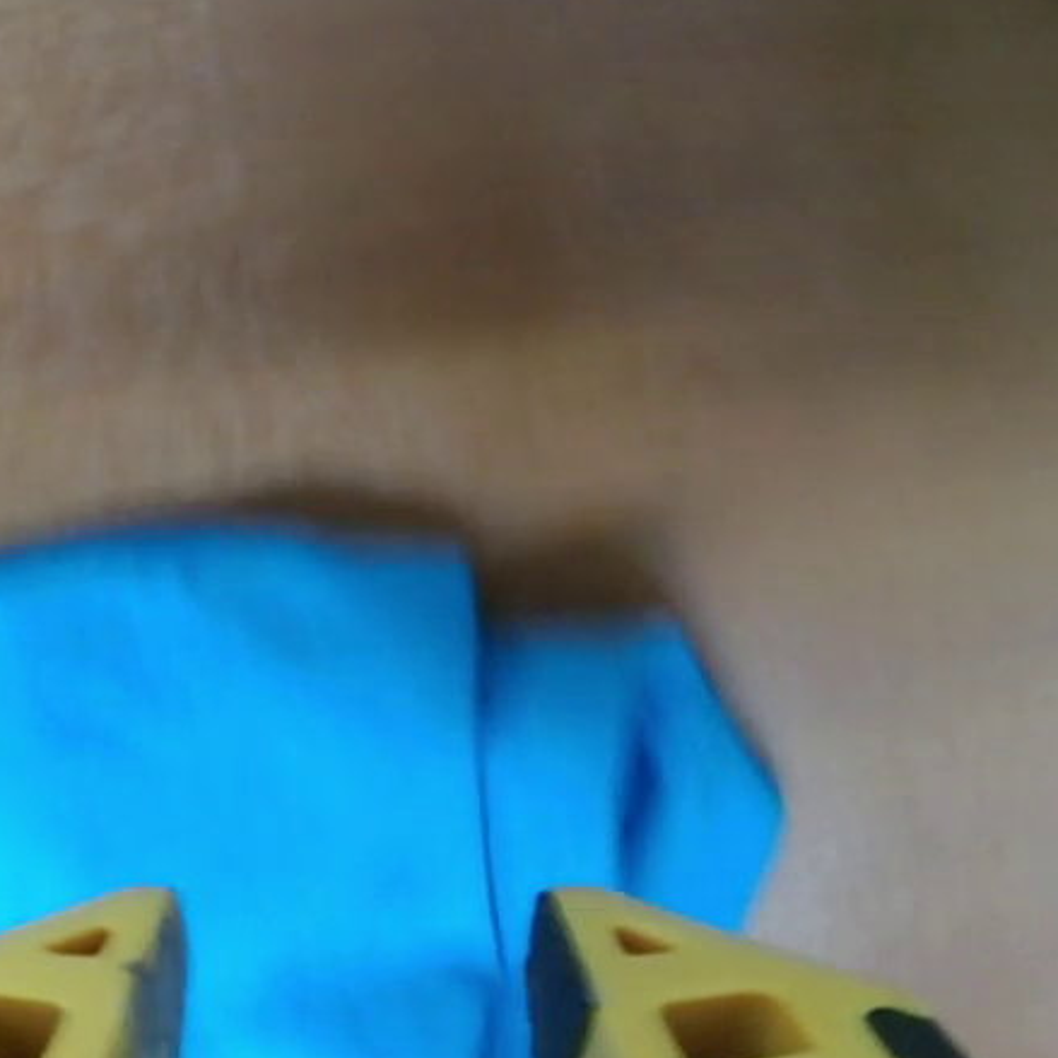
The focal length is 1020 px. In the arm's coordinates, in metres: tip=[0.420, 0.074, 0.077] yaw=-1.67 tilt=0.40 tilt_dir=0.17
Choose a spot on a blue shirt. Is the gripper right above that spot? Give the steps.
Blue shirt: pixel (73, 707)
Going straight down, the gripper lands at: (446, 693)
Offset right in the picture ≈ -0.060 m
Offset up in the picture ≈ -0.007 m
Picture right, in the arm's axes = (cos(yaw), sin(yaw)) = (cos(-1.67), sin(-1.67)) = (-0.099, -0.995)
Picture up, in the arm's axes = (-sin(yaw), cos(yaw)) = (0.995, -0.099)
Move = offset right · picture right + offset up · picture up = -0.060 · (-0.099, -0.995) + (-0.007) · (0.995, -0.099) = (-0.001, 0.060) m
Target = tip + move = (0.420, 0.074) + (-0.001, 0.060) = (0.419, 0.134) m
Distance to move = √((-0.001)² + 0.060²) = 0.060 m
Lined up (within 0.02 m)? 0.060 ≥ 0.02, so no
